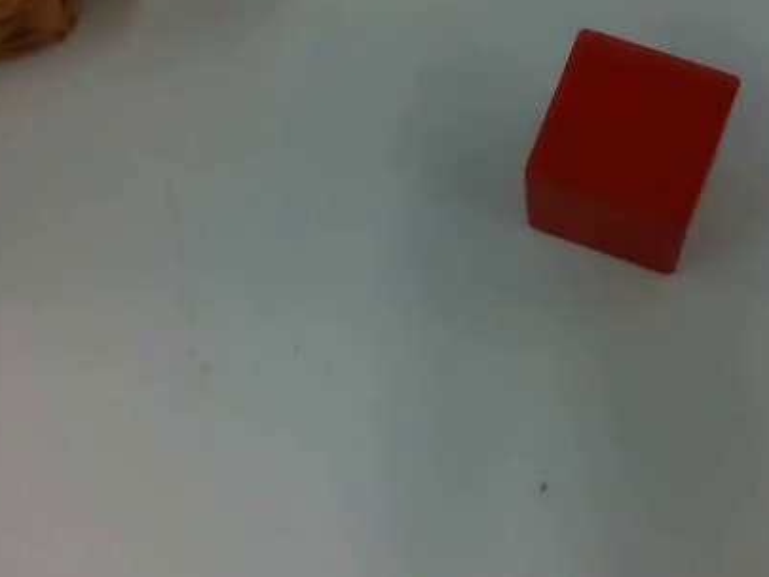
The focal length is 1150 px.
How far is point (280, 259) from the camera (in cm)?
37.6
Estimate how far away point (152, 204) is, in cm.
38.2
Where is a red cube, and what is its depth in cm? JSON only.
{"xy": [631, 150], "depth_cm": 32.9}
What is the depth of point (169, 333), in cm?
37.1
